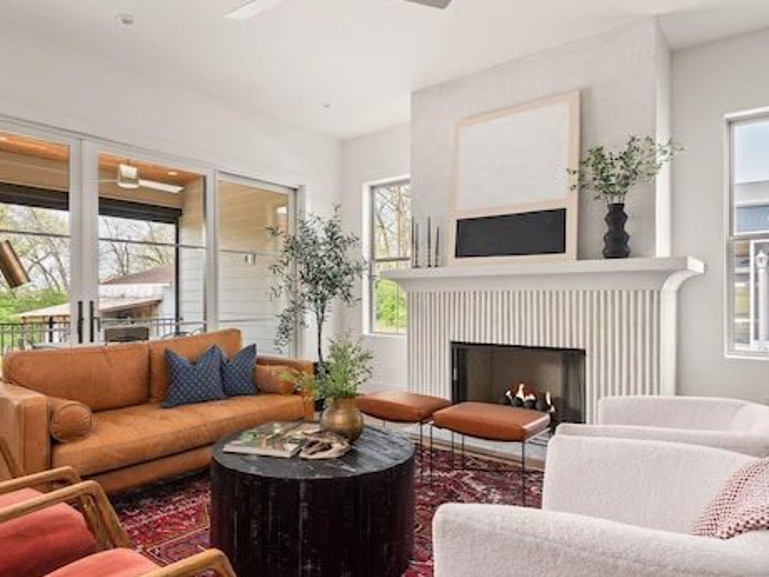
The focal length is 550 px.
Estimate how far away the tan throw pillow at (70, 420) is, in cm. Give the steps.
Opposite edges: (60, 398), (60, 442)
Real size ≈ 22.3 cm
Size in the image = 442 - 398 = 44 px
Depth = focal length · real size / size in the image = 550 · 22.3 / 44 = 278.8 cm
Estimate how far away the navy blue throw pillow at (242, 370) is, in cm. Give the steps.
Opposite edges: (245, 346), (245, 396)
Real size ≈ 35.5 cm
Size in the image = 396 - 346 = 50 px
Depth = focal length · real size / size in the image = 550 · 35.5 / 50 = 390.5 cm
